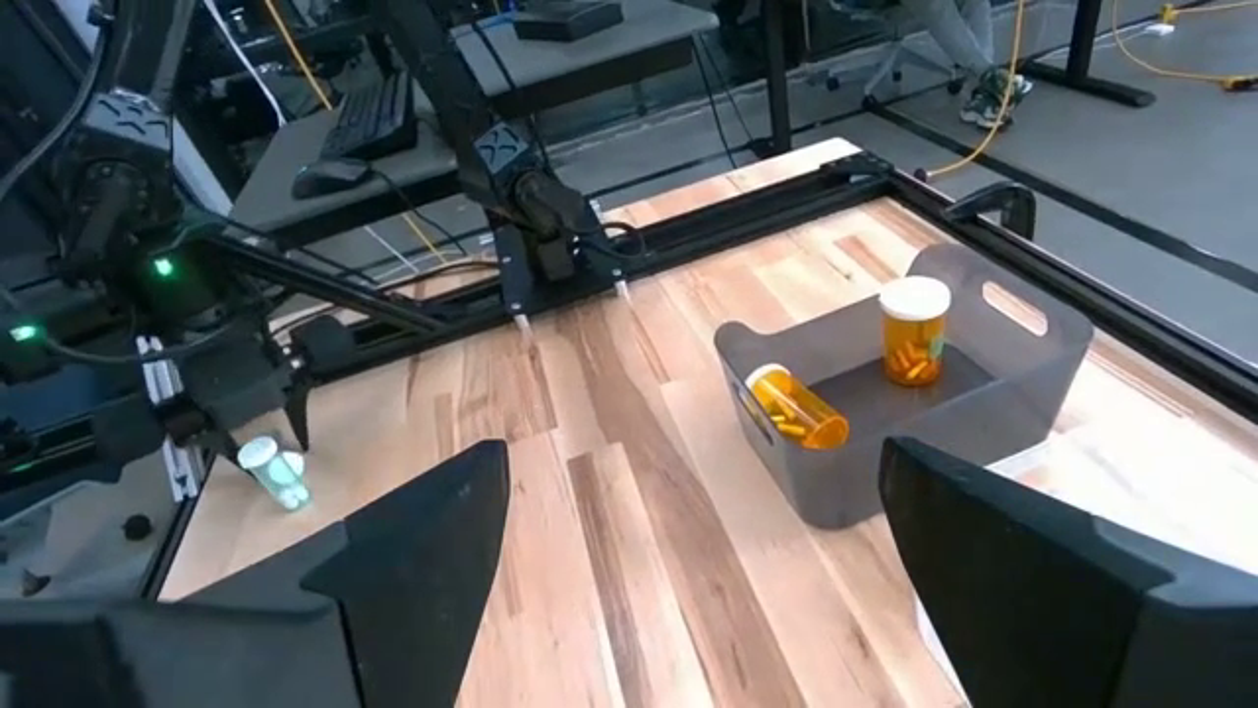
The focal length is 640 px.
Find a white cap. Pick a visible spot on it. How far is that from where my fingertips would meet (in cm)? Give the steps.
Where the fingertips would meet: pixel (704, 461), depth ≈ 10.9 cm
White cap: pixel (914, 297), depth ≈ 44.0 cm
Forward = object depth − fingertip depth = 44.0 − 10.9 = 33.1 cm
Right of the fingertips ≈ 17.8 cm
Down from the fingertips ≈ -5.7 cm
Distance = √(forward² + right² + down²) = √(33.1² + 17.8² + (-5.7)²) = 38.0 cm
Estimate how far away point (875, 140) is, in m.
2.877
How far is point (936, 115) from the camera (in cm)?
293.9
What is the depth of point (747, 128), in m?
3.270
